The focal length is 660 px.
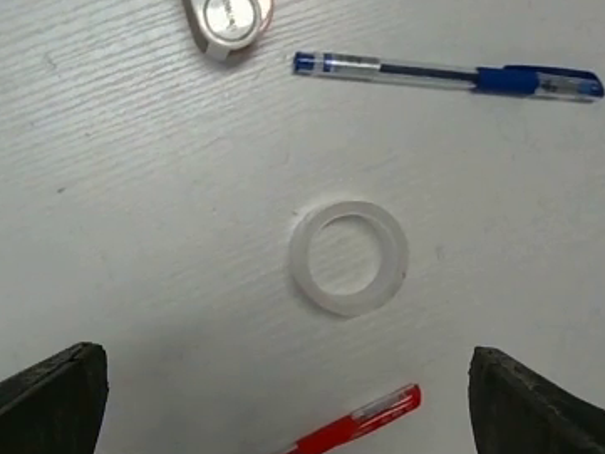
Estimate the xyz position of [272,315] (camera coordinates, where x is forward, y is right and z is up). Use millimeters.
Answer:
(301, -14, -41)

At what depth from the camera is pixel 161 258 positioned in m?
0.290

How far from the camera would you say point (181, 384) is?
295mm

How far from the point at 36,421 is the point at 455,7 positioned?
0.265 m

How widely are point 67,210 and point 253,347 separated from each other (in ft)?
0.332

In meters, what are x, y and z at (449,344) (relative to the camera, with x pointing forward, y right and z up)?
(0.318, 0.072, -0.058)

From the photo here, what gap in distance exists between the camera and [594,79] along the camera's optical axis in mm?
318

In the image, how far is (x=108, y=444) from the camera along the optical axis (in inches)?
11.41

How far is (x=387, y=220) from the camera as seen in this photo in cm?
29.2

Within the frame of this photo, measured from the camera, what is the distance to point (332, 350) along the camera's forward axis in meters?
0.307

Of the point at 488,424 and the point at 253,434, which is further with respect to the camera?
the point at 253,434

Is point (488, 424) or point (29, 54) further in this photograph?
point (29, 54)

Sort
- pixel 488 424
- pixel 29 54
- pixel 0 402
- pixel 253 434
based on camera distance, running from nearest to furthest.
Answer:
pixel 0 402
pixel 488 424
pixel 29 54
pixel 253 434

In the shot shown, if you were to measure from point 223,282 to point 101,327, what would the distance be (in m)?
0.057

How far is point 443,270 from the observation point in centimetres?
31.5

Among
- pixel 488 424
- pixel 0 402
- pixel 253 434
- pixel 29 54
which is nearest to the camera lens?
pixel 0 402

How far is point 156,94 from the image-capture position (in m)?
0.286

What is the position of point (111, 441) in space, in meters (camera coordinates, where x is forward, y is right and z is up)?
(0.290, -0.087, -0.097)

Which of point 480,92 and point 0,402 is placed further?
point 480,92

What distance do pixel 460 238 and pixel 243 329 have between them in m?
0.111

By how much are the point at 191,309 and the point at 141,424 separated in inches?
2.28

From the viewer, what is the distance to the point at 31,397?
10.9cm
